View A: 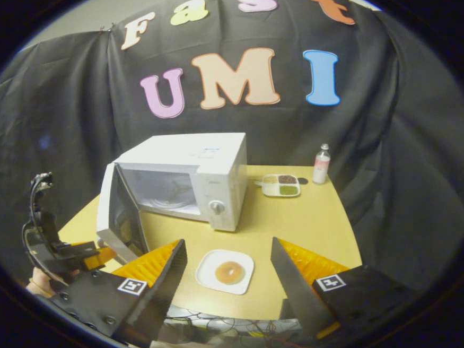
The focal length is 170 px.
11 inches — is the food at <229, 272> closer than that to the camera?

No.

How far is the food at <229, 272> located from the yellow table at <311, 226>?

11.7 inches.

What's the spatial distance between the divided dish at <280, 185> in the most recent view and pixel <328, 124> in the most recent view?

15.1 inches.

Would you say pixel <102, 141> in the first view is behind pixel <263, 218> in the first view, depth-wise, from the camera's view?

Yes.

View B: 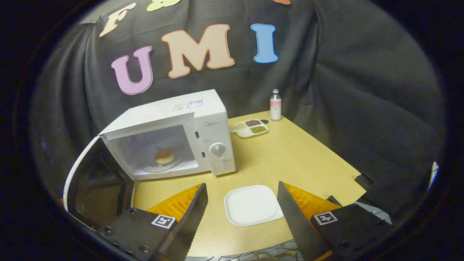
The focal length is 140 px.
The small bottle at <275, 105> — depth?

26.4 inches.

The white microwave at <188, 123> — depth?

13.5 inches.

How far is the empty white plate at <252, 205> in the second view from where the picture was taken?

12.4 inches.

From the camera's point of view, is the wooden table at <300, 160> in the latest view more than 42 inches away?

No.

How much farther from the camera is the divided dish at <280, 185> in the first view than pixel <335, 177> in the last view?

13.6 inches.

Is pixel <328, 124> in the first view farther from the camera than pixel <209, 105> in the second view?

Yes.

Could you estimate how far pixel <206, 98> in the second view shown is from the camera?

17.3 inches.

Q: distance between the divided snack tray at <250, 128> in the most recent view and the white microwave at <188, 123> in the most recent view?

15.1 inches.

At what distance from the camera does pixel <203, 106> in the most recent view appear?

14.2 inches.

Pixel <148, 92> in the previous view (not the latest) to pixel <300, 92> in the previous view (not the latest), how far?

29.1 inches.

